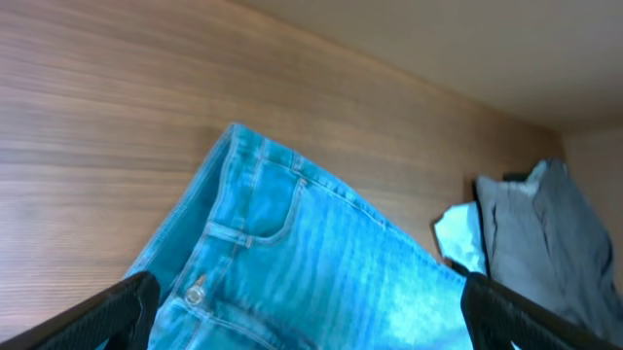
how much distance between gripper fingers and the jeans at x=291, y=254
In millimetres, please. 278 millimetres.
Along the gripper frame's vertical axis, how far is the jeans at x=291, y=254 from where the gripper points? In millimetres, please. Down 170 millimetres.
